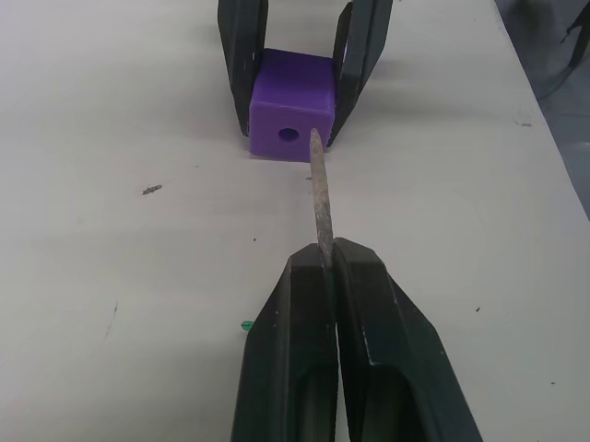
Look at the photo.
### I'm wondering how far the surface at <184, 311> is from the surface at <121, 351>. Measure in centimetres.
About 2.1cm, straight-line.

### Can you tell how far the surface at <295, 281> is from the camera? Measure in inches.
2.8in or so.

